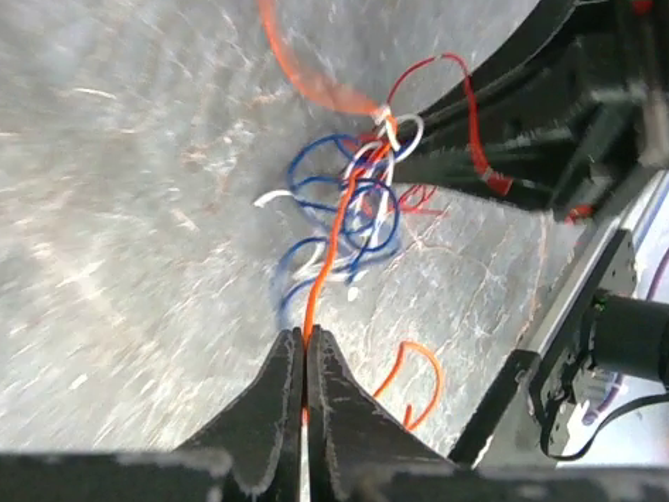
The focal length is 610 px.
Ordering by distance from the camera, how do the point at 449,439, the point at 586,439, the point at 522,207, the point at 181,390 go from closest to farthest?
the point at 181,390, the point at 522,207, the point at 449,439, the point at 586,439

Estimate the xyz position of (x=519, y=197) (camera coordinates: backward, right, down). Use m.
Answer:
(-0.268, 0.080, -0.023)

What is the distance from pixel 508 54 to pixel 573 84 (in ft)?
0.136

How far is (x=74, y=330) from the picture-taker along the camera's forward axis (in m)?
0.193

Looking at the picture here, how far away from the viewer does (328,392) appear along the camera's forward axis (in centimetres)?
10.1

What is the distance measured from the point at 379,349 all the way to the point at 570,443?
0.280 metres

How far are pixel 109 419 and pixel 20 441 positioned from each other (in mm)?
30

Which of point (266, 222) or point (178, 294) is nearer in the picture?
point (178, 294)

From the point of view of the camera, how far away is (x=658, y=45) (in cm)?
18.8

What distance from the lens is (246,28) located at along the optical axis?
0.758 ft

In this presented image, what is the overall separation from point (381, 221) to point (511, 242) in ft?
0.467

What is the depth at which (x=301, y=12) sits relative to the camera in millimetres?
250

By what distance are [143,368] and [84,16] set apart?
11.8 cm

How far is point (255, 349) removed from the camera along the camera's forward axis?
252 mm

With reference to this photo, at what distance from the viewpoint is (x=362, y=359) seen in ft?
1.004

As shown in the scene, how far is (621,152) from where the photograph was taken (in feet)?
0.723

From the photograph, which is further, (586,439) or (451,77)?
(586,439)

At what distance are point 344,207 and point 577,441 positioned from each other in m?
0.370

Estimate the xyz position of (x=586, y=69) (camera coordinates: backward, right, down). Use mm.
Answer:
(-188, 76, -55)

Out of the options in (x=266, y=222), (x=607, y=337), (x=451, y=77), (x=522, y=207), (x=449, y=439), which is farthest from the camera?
(x=607, y=337)

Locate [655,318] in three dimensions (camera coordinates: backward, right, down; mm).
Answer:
(-473, 246, 52)

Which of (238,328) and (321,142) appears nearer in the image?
(238,328)

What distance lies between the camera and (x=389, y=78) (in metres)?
0.296
